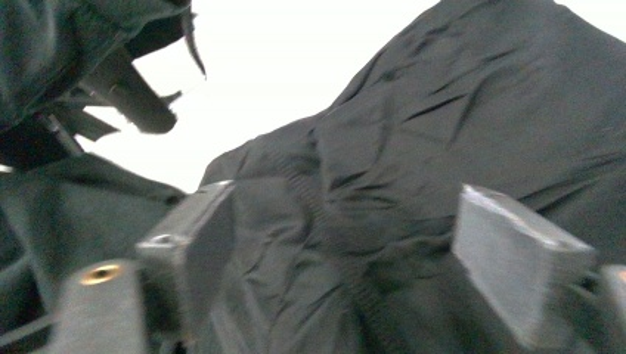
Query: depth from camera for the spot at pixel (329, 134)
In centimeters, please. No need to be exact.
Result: 19 centimetres.
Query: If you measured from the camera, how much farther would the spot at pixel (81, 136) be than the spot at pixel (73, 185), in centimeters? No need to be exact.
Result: 91 centimetres.
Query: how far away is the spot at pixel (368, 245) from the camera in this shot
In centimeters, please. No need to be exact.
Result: 16 centimetres.
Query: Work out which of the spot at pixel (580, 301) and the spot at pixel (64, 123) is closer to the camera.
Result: The spot at pixel (580, 301).
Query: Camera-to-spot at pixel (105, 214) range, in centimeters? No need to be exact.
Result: 30 centimetres.
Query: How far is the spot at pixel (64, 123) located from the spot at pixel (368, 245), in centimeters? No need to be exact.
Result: 143 centimetres.
